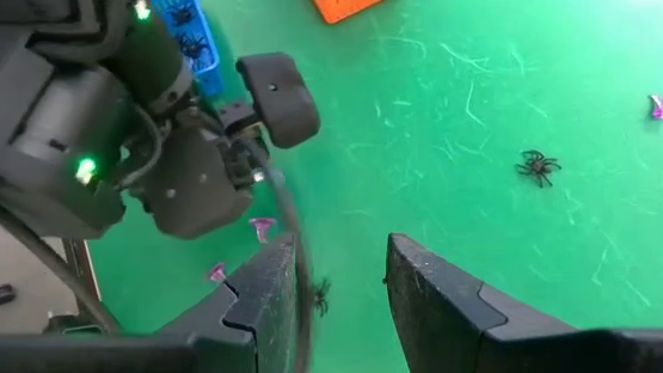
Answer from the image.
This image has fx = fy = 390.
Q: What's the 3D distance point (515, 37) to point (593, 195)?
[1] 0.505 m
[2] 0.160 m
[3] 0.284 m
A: [2] 0.160 m
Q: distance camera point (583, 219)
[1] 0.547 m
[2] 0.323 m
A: [2] 0.323 m
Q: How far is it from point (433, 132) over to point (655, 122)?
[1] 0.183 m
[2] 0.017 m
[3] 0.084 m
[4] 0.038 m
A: [1] 0.183 m
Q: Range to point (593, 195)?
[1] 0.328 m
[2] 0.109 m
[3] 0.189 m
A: [1] 0.328 m
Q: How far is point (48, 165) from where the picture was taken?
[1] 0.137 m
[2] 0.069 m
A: [1] 0.137 m
